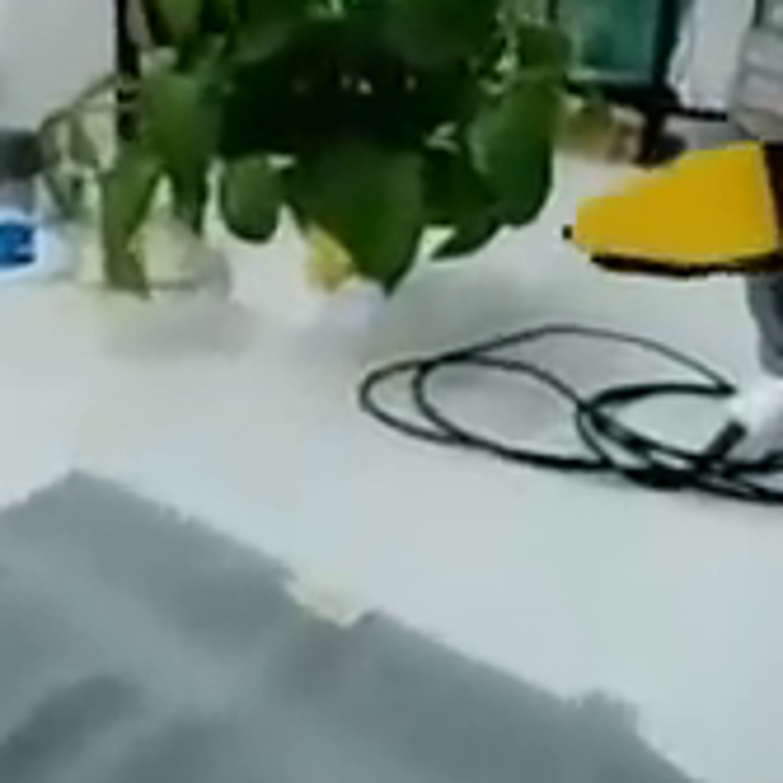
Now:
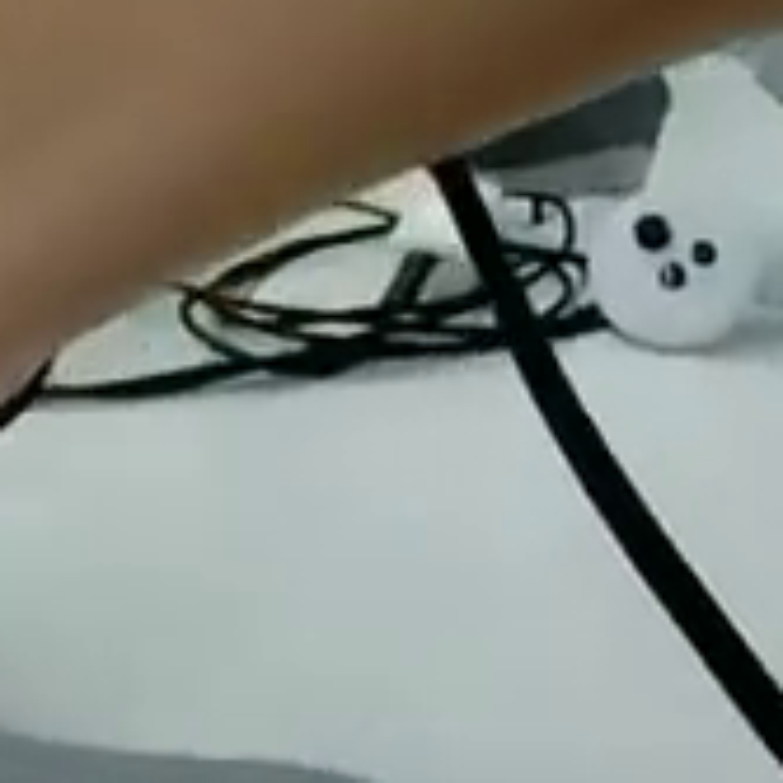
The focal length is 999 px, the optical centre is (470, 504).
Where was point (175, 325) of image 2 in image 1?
[569, 421]
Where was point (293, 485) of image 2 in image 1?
[620, 551]
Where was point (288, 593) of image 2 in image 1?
[605, 608]
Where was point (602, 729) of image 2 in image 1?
[749, 724]
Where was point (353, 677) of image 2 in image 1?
[630, 660]
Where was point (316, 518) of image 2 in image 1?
[630, 574]
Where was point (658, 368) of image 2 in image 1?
out of view
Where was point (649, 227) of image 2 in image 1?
out of view
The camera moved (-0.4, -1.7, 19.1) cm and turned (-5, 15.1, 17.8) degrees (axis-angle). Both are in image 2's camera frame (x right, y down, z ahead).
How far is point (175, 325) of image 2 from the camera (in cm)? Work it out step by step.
Same point in image 1: (569, 421)
Lens distortion: too large to triangulate
Depth by eye: about 40.5 cm
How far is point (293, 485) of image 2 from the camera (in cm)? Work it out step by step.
Same point in image 1: (620, 551)
Lens distortion: small
With the camera's turn undone = (620, 551) rotated by (5, -15.1, -17.8) degrees = (353, 457)
Shift in x = 353 - 293 = 60 px
Pixels from centre = 353 - 470 = -117 px
Depth = (focal length * move right - pixels from centre * move ahead) / shift = (999 * (-0.4) - (-117) * 19.1) / 60 = (-399.6 - (-2234.7)) / 60 = 1835.1 / 60 = 30.6 cm
